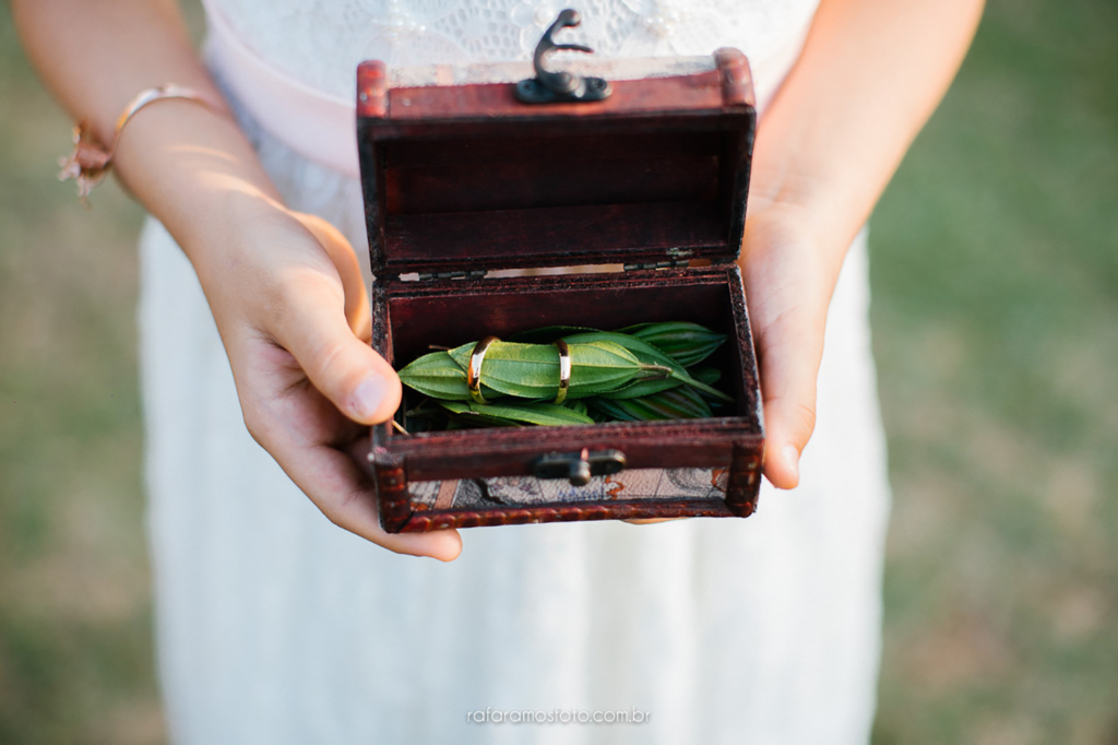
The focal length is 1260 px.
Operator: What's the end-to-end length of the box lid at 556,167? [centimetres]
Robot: 11.4 centimetres
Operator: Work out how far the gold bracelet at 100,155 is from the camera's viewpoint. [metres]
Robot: 0.416 metres
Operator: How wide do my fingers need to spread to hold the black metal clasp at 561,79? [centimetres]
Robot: 2.4 centimetres
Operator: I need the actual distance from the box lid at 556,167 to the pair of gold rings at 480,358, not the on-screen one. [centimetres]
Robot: 6.1 centimetres
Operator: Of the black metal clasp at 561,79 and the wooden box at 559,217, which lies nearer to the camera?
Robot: The black metal clasp
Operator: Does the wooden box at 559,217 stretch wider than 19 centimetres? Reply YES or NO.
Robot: NO
